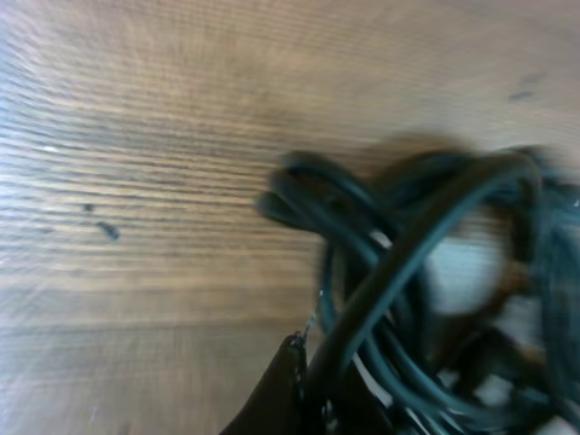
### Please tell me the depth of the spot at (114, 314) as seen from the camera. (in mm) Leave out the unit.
120

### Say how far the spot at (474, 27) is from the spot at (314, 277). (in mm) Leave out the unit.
109

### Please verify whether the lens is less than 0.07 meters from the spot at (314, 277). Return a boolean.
False

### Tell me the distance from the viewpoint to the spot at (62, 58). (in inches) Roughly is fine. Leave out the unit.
4

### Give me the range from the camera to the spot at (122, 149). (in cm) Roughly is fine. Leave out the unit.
11

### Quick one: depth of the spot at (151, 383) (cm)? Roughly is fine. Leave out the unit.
13

